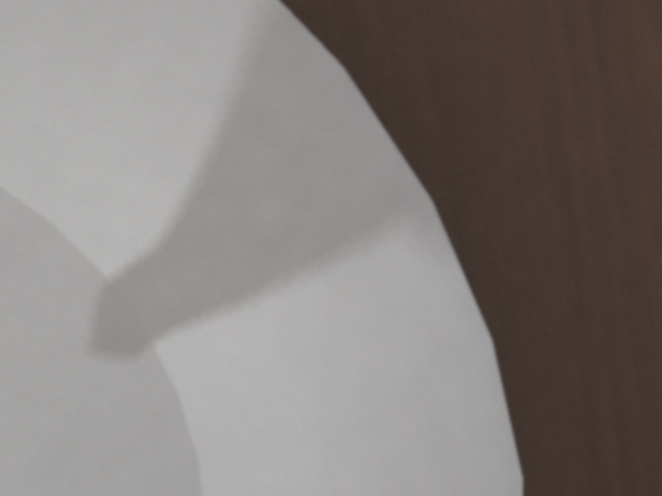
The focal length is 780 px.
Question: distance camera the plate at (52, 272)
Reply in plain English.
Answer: It's roughly 12.0 centimetres from the lens.

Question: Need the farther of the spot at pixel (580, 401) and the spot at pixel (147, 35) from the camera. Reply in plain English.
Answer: That would be the spot at pixel (580, 401).

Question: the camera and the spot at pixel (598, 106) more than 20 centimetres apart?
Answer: No.

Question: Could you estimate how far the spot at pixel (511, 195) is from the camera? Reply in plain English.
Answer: The spot at pixel (511, 195) sits about 11.8 centimetres away.

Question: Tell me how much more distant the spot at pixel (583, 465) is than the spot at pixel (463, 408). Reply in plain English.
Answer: by 2.1 centimetres

